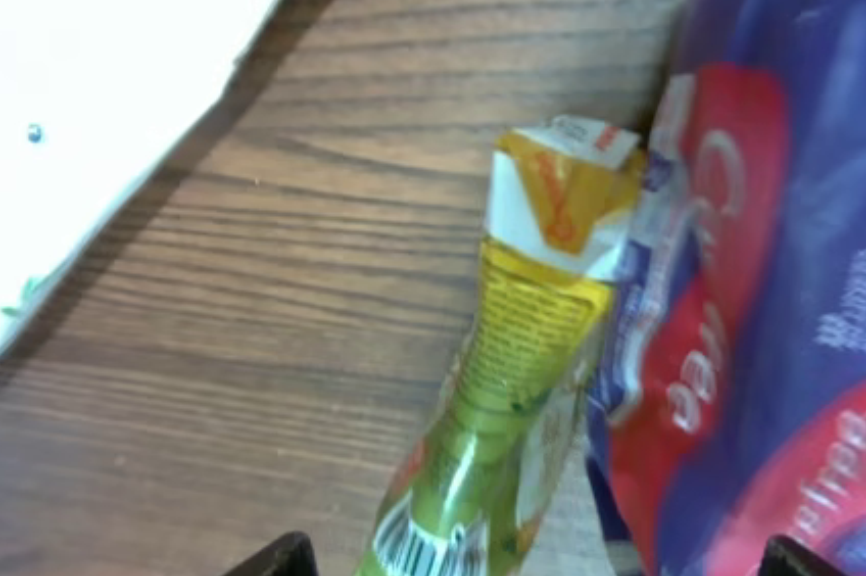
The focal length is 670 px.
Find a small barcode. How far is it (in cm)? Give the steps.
Pixel: (431, 564)
Edges: (379, 531), (485, 572)
Apparent span = sqrt((485 - 379)^2 + (572 - 531)^2) = 114 px
Physical span ≈ 2.8 cm
Depth = focal length * physical span / apparent span = 670 * 2.8 / 114 = 16.5 cm
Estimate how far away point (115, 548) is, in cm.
25.3
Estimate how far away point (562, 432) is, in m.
0.184
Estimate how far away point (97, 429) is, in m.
0.238
